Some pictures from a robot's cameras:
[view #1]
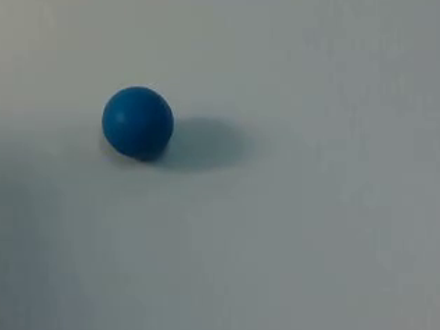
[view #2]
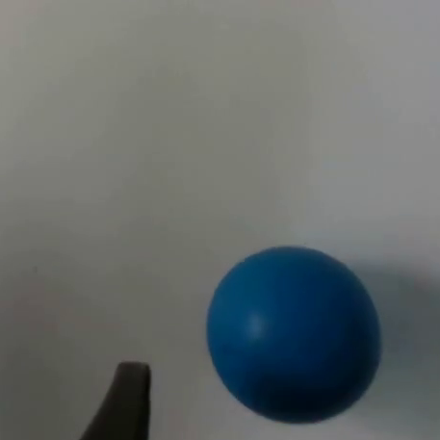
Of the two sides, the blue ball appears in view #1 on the left.
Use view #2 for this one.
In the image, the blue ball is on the right.
